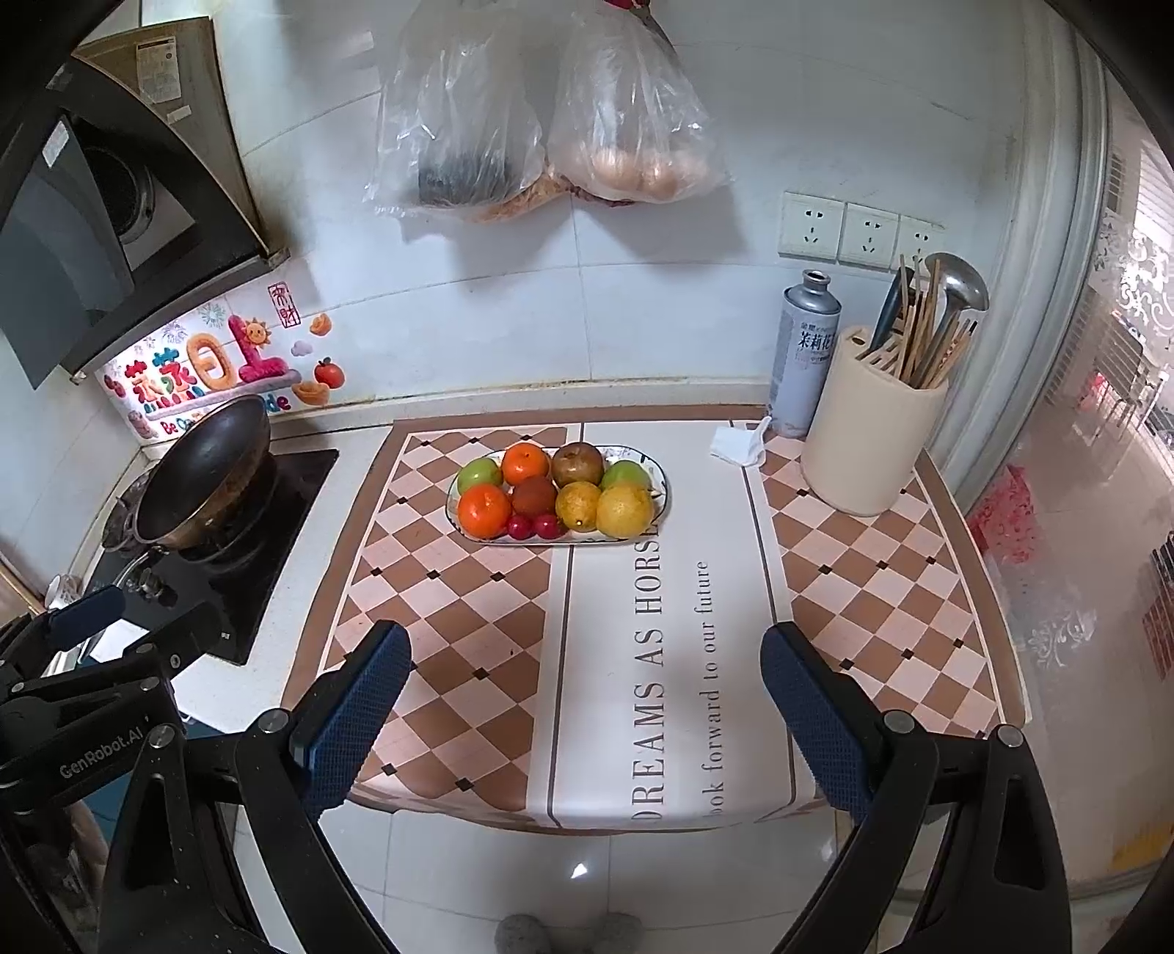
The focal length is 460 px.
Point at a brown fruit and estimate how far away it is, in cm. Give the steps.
Location: (577, 464)
Opposite edges: (550, 468), (604, 461)
Span in pixels = √((604 − 550)² + (468 − 461)²) = 54 px
Physical span ≈ 6.5 cm
Distance = focal length × physical span ÷ span in pixels = 460 × 6.5 ÷ 54 = 55.4 cm
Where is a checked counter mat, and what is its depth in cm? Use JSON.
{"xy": [469, 638], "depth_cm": 46.5}
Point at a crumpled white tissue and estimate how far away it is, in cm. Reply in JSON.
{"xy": [737, 445], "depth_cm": 60.4}
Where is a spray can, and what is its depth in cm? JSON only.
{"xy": [806, 352], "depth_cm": 51.4}
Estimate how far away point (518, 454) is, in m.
0.56
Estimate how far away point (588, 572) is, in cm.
50.9
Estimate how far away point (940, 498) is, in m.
0.51
